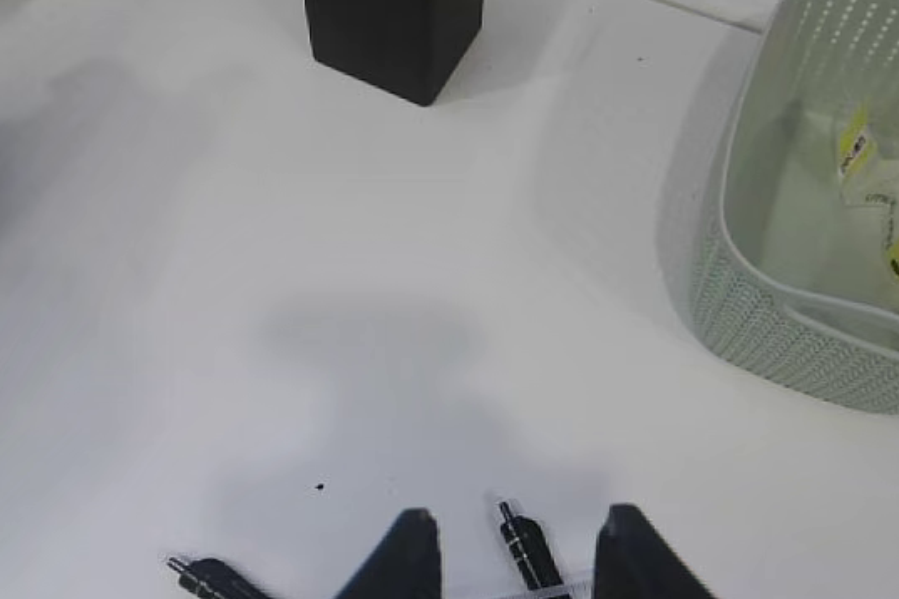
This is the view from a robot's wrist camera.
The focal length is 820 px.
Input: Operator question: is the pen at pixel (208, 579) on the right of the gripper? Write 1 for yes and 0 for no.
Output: 0
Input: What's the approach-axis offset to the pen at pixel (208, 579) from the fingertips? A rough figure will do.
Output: 168 millimetres.
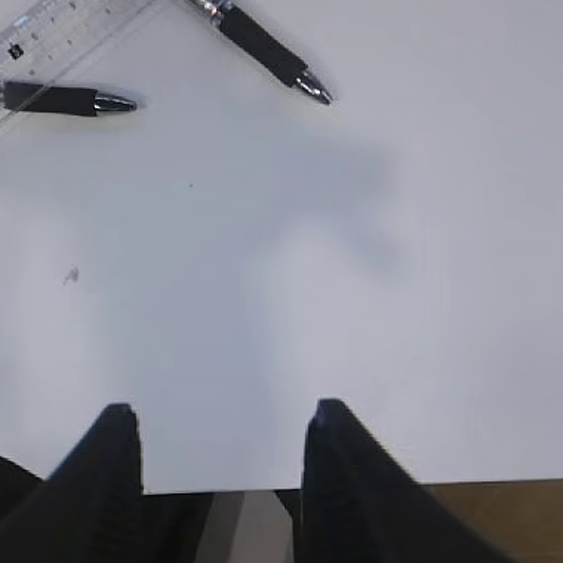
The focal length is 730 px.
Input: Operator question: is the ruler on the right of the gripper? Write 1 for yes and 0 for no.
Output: 0
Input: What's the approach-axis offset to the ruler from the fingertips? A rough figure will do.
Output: 211 millimetres.
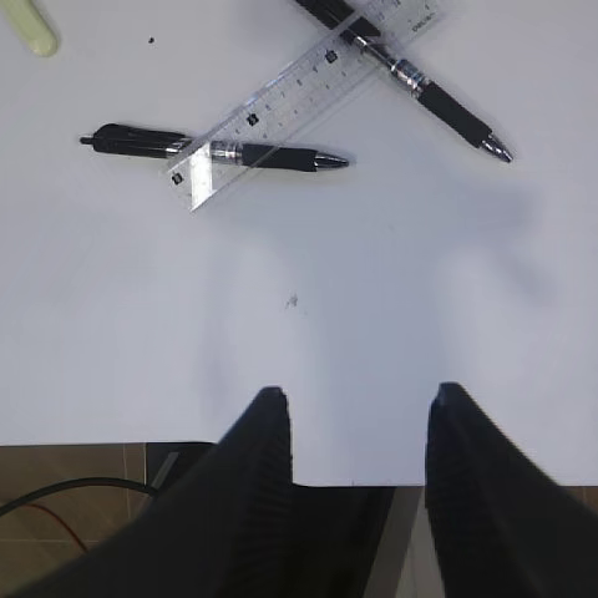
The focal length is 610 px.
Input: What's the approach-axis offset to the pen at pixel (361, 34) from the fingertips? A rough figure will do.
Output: 219 millimetres.
